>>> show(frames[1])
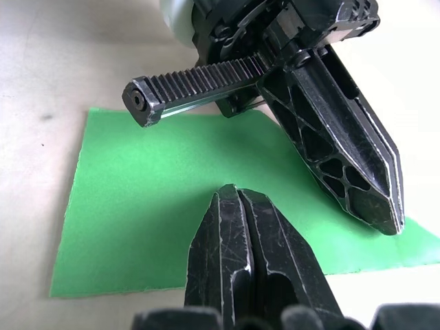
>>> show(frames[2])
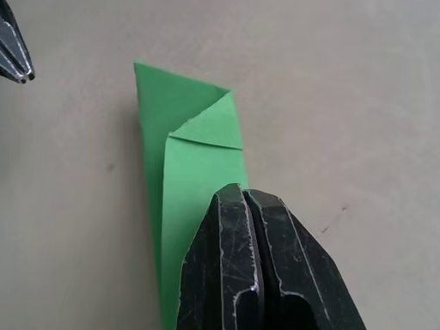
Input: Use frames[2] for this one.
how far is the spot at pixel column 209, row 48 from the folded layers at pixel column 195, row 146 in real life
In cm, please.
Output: 7.6
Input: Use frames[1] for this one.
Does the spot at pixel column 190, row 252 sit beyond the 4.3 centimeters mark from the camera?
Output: Yes
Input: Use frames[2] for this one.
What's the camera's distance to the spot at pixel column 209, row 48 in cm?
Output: 17.8
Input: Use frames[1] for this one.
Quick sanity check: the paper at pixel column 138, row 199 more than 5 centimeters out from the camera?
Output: Yes
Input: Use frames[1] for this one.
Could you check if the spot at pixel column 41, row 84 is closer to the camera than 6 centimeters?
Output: No
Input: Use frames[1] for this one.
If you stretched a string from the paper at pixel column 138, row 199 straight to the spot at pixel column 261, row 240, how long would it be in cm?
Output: 5.0
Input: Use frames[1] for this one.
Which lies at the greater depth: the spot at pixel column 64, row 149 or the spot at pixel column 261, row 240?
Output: spot at pixel column 64, row 149
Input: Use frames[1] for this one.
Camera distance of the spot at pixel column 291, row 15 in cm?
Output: 8.7
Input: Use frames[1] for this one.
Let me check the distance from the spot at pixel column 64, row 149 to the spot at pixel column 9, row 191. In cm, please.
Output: 2.2
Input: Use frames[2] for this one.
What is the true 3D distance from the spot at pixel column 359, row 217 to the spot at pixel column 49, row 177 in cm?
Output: 15.6
